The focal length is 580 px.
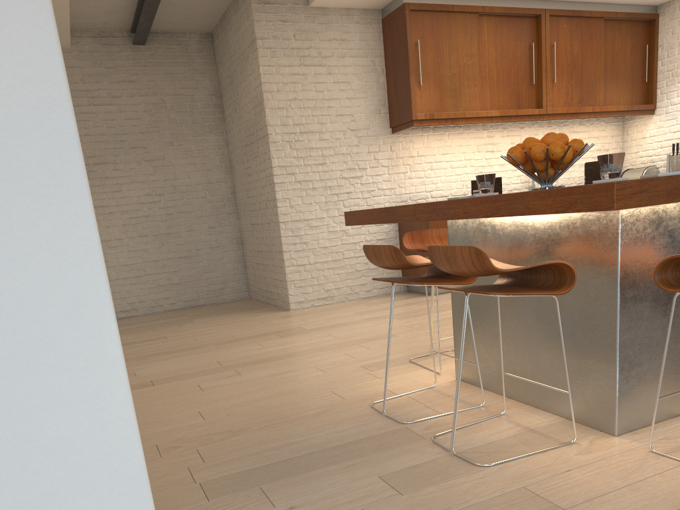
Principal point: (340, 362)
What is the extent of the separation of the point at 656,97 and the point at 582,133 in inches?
34.6

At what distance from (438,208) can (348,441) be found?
0.99m

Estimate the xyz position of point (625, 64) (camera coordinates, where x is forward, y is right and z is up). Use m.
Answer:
(6.61, 3.26, 3.41)

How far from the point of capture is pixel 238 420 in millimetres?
2802

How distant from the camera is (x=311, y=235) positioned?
5.86m

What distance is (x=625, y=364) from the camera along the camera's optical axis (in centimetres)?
211

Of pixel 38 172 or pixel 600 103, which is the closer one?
pixel 38 172

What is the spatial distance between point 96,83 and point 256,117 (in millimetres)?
1934

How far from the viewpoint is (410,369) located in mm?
3348

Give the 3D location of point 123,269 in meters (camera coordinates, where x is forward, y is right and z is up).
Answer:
(6.65, -2.48, 1.08)

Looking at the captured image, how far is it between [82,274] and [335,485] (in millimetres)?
1156

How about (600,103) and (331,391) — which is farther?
(600,103)

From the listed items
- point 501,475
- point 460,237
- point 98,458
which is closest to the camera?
point 98,458

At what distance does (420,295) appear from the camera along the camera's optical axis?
602 cm

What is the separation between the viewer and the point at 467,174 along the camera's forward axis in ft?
21.2

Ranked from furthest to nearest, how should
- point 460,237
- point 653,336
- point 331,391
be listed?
point 331,391
point 460,237
point 653,336

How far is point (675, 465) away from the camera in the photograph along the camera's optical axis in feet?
6.25

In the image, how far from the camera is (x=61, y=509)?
4.10 feet

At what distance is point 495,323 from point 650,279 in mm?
726

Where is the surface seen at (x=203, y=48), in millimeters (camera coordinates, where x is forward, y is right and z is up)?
(6552, -1545, 3555)

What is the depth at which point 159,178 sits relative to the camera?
6618mm

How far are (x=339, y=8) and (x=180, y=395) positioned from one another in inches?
170

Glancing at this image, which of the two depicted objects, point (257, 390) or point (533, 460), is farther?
point (257, 390)
